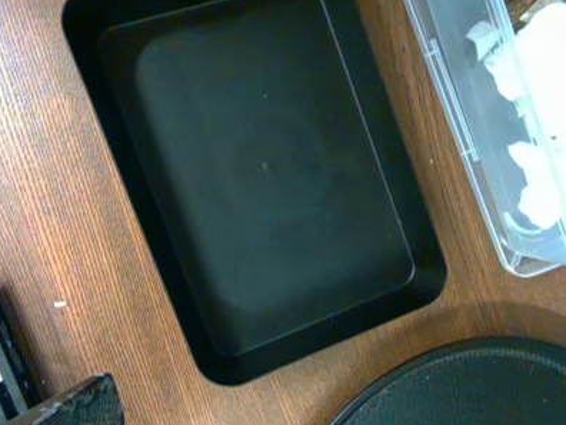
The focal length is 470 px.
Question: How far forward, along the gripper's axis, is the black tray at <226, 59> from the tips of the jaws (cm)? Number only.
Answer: 28.9

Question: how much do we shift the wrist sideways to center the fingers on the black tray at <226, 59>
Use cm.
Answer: left: 9.0

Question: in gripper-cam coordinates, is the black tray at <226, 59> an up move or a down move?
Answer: up

